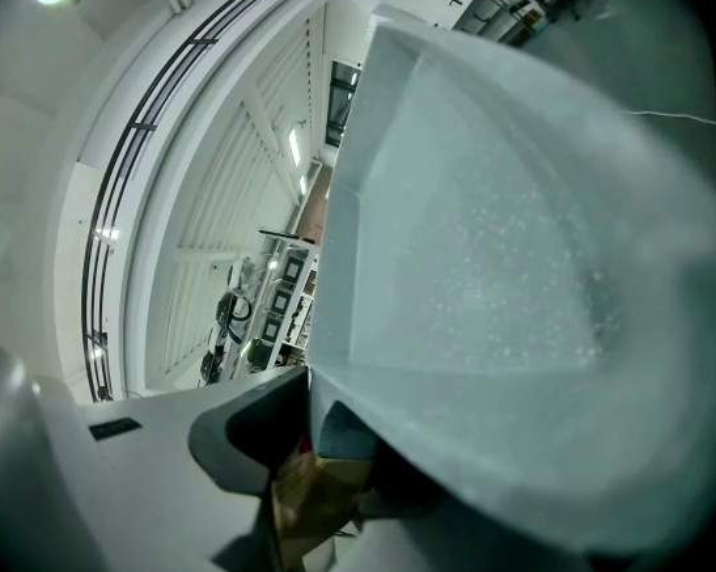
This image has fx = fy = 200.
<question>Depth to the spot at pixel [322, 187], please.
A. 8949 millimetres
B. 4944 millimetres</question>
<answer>B. 4944 millimetres</answer>
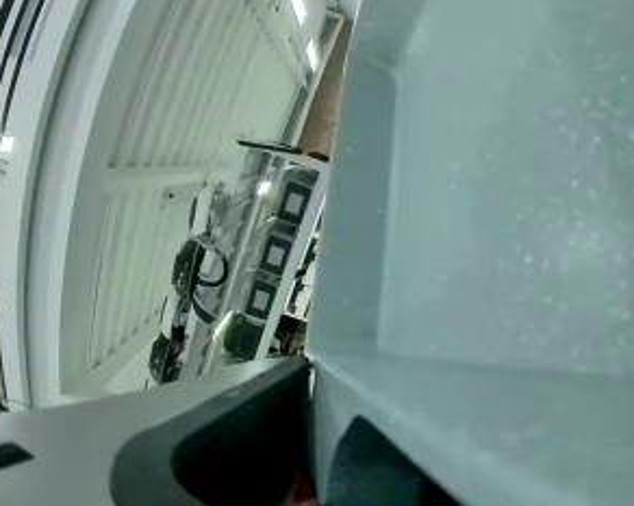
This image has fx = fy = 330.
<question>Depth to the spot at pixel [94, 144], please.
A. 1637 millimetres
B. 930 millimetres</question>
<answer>A. 1637 millimetres</answer>
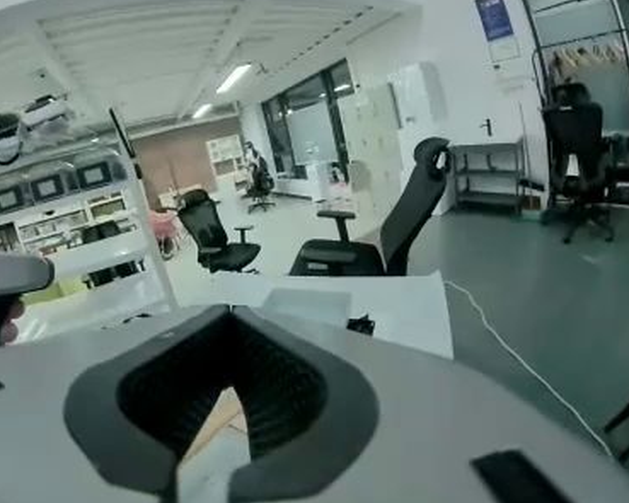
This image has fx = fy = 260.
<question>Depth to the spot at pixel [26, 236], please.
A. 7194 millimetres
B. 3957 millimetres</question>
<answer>B. 3957 millimetres</answer>
